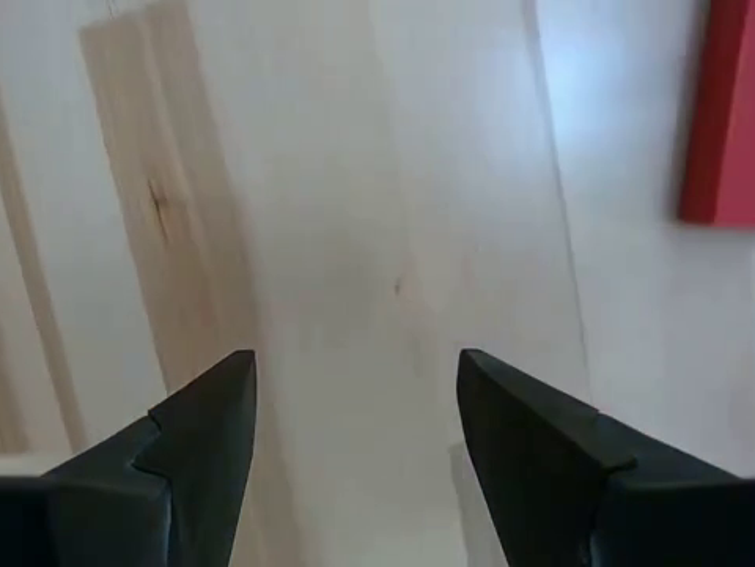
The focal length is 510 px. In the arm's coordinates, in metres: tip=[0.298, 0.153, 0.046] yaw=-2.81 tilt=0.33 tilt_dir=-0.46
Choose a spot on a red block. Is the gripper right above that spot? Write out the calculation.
Red block: pixel (740, 109)
Where the gripper would land: (376, 328)
Error right in the picture ≈ 0.082 m
Error up in the picture ≈ 0.057 m
Picture right, in the arm's axes = (cos(yaw), sin(yaw)) = (cos(-2.81), sin(-2.81)) = (-0.946, -0.326)
Picture up, in the arm's axes = (-sin(yaw), cos(yaw)) = (0.326, -0.946)
Move = error right × picture right + error up × picture up = 0.082 × (-0.946, -0.326) + 0.057 × (0.326, -0.946) = (-0.059, -0.081) m
Target = tip + move = (0.298, 0.153) + (-0.059, -0.081) = (0.239, 0.072) m
Length of the move = √((-0.059)² + (-0.081)²) = 0.100 m
Lined up (within 0.02 m)? 0.100 ≥ 0.02, so no
